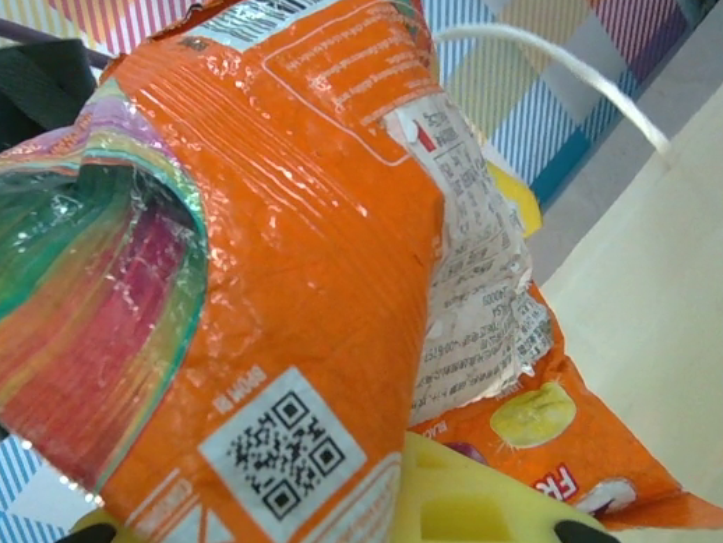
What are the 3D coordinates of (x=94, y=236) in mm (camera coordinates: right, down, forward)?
(-29, -4, 58)

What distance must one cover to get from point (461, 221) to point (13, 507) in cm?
64.2

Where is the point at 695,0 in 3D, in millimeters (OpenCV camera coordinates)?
(374, -304, 628)

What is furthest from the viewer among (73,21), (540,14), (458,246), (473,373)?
(540,14)

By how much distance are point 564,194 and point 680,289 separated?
1.204ft

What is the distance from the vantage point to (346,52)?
74 mm

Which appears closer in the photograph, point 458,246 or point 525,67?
point 458,246

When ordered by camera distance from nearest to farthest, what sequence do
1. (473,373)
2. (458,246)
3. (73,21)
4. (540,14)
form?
1. (458,246)
2. (473,373)
3. (73,21)
4. (540,14)

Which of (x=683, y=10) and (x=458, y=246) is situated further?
(x=683, y=10)

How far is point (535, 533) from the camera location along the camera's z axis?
6.2 cm

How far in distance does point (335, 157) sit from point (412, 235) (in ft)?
0.042

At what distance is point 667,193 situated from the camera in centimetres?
21.8

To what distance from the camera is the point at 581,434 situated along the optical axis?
4.97 inches

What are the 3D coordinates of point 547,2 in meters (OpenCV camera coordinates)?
(0.190, -0.276, 0.564)

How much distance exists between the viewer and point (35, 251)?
2.28 inches

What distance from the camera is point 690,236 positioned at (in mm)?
230

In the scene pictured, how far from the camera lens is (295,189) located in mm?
60

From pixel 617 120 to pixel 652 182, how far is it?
1.423 ft

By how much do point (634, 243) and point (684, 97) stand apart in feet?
1.364

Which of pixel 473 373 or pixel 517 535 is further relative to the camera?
pixel 473 373

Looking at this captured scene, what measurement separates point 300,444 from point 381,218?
0.026m

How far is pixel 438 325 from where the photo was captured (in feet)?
0.303

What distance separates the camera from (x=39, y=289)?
0.056 meters
